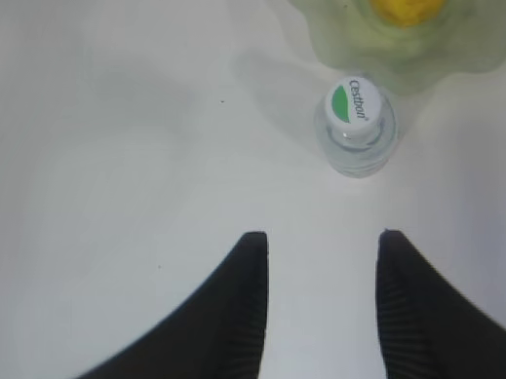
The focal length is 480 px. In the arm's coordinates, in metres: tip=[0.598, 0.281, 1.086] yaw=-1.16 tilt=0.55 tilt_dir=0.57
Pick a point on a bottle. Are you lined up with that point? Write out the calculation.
Bottle: pixel (356, 127)
Spot straight below the gripper: (348, 237)
Gap right in the picture ≈ 0.008 m
Gap up in the picture ≈ 0.063 m
Picture right, in the arm's axes = (cos(yaw), sin(yaw)) = (cos(-1.16), sin(-1.16)) = (0.399, -0.917)
Picture up, in the arm's axes = (-sin(yaw), cos(yaw)) = (0.917, 0.399)
Move = gap right * picture right + gap up * picture up = 0.008 * (0.399, -0.917) + 0.063 * (0.917, 0.399) = (0.061, 0.018) m
New position = tip + move = (0.598, 0.281) + (0.061, 0.018) = (0.659, 0.299) m
Distance to move = sqrt(0.061^2 + 0.018^2) = 0.064 m
Lined up (within 0.02 m)? 0.064 >= 0.02, so no
